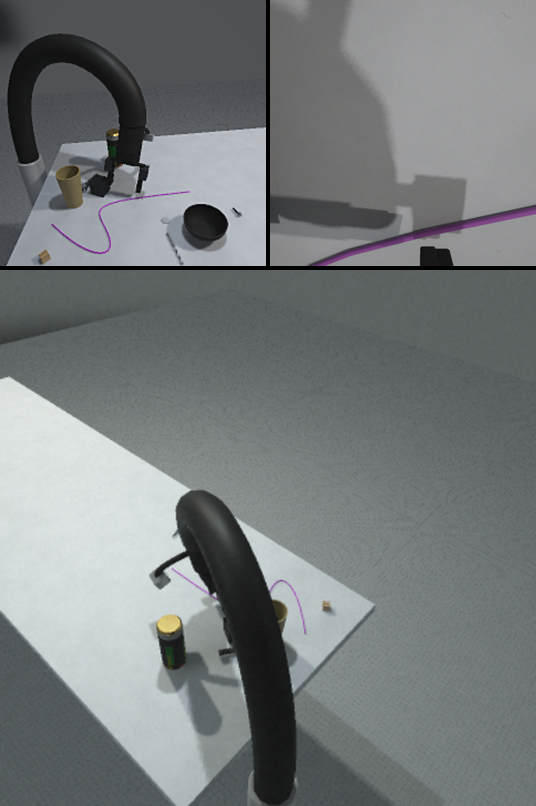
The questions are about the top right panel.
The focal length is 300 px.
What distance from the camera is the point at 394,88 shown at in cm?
13.2

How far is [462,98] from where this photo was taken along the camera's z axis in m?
0.13

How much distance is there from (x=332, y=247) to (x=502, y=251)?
98mm

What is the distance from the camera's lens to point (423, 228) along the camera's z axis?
0.17 m

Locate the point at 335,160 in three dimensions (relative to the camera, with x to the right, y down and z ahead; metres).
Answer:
(-0.034, 0.014, 0.154)

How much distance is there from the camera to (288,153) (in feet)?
0.51

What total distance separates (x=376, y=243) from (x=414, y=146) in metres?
0.07

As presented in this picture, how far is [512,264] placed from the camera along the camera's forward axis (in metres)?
0.17

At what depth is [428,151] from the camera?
14.4 centimetres

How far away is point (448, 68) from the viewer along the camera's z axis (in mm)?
125

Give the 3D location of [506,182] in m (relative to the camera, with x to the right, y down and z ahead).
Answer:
(0.050, 0.024, 0.146)

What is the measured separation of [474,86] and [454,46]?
1.9cm

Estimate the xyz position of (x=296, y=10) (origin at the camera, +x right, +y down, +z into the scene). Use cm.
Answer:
(-4.3, -4.9, 12.2)

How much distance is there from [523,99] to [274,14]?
0.354ft

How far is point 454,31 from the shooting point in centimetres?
11.8

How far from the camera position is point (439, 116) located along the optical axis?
13.5 cm
